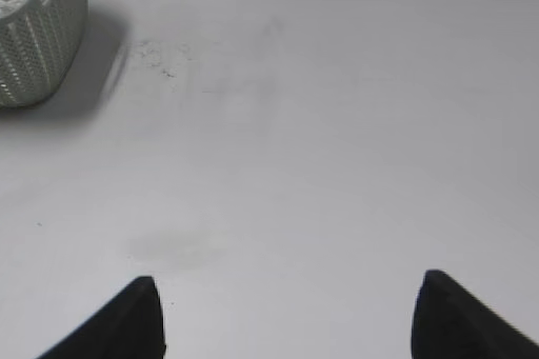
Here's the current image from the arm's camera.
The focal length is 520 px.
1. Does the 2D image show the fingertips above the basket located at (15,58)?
no
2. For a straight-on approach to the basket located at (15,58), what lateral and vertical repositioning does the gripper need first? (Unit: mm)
179 mm to the left, then 21 mm up
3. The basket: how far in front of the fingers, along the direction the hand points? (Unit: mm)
262 mm
